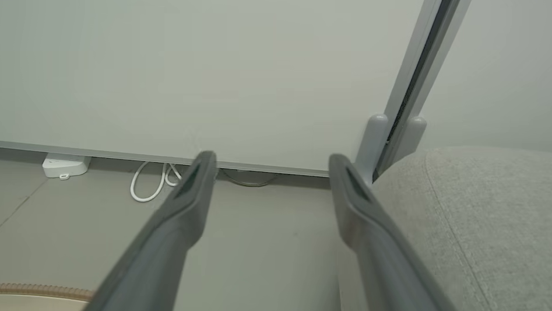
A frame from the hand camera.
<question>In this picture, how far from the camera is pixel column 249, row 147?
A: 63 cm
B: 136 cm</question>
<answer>A</answer>
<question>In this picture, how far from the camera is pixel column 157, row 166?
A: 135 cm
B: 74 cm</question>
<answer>B</answer>
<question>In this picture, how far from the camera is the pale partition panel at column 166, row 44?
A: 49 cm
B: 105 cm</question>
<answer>A</answer>
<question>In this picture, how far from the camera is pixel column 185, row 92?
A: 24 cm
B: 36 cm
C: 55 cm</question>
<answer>C</answer>
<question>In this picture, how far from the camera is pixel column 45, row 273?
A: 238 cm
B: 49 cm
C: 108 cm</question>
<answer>B</answer>
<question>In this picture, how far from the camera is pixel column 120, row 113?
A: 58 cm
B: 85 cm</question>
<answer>A</answer>
